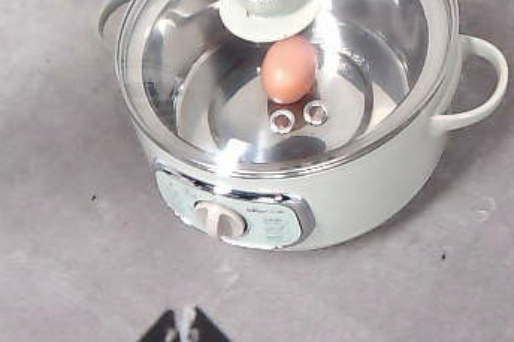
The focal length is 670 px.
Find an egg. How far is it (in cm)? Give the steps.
Position in the image: (289, 64)
Endpoints: (262, 70), (316, 70)
Size in the image = 316 - 262 = 54 px
Physical size ≈ 4.2 cm
Distance = focal length × physical size / size in the image = 670 × 4.2 / 54 = 52.1 cm
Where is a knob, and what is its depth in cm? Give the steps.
Position in the image: (220, 221)
Endpoints: (195, 211), (243, 231)
Size in the image = √((243 - 195)² + (231 - 211)²) = 52 px
Physical size ≈ 3.7 cm
Distance = focal length × physical size / size in the image = 670 × 3.7 / 52 = 47.7 cm
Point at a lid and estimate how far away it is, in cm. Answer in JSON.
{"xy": [266, 3], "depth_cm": 43.1}
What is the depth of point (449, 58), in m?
0.438
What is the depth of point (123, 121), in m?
0.649
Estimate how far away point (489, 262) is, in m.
0.506
